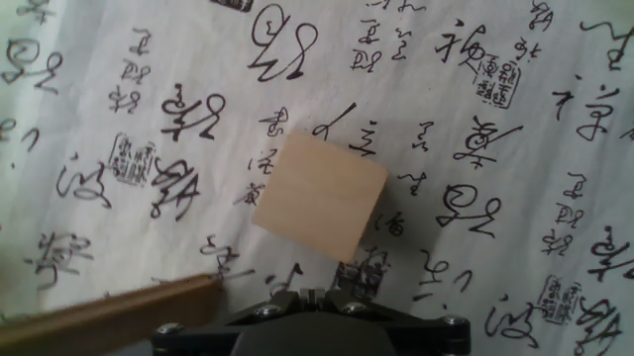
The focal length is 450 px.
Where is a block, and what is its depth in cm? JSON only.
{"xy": [322, 198], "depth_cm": 25.0}
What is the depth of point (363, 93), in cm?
30.7
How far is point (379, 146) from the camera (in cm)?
30.8
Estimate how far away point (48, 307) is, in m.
0.311
